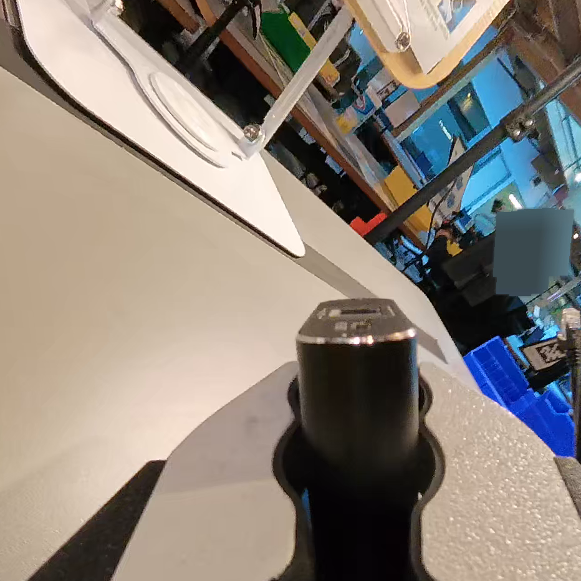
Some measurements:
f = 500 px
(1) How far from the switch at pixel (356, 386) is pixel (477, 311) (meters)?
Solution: 2.367
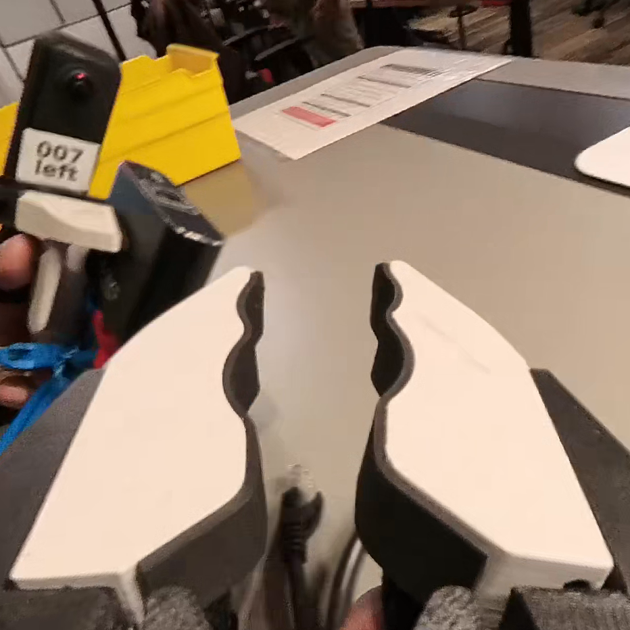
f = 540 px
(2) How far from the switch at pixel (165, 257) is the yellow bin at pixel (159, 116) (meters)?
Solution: 0.383
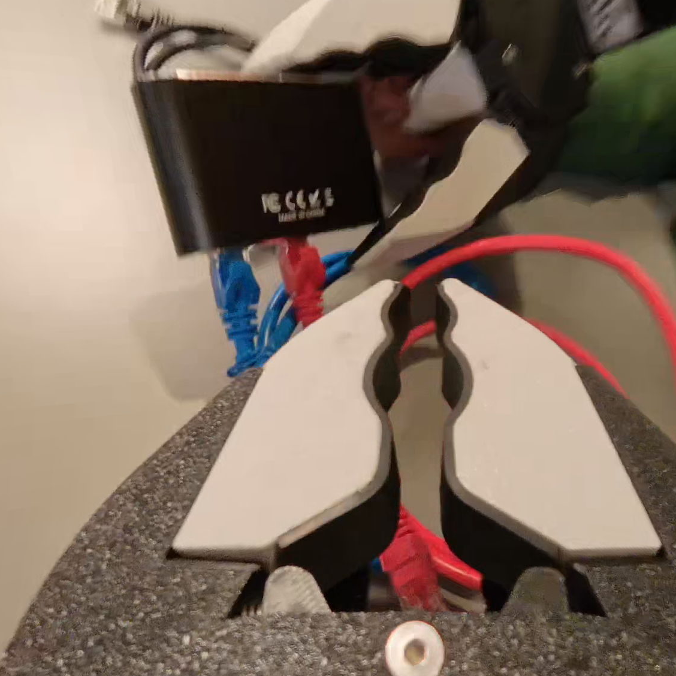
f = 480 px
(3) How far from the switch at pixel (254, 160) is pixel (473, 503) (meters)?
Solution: 0.126
